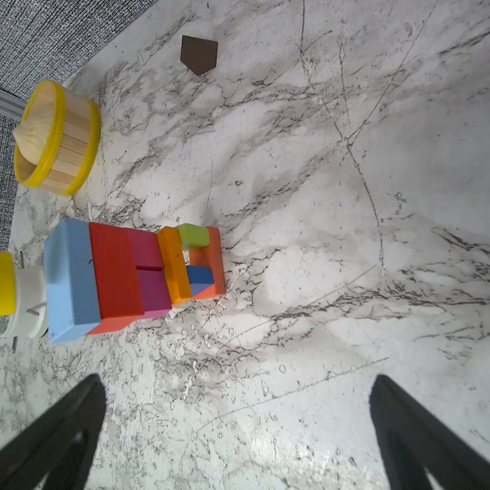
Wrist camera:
<question>Someone behind the camera is looking at the dark brown block at (199, 50). Which way should they turn their head to see the blue block at (71, 284), left or right?</question>
<answer>left</answer>
<question>Drawing a vertical line through the blue block at (71, 284), how many of the dark brown block at (199, 50) and the blue block at (71, 284) lie strictly to its left in the picture: one or none?</question>
<answer>none</answer>
<question>Using screen coordinates where y increases downward, is the dy needed to move a cursor from the blue block at (71, 284) to the dark brown block at (199, 50) positive or negative?</question>
<answer>negative</answer>
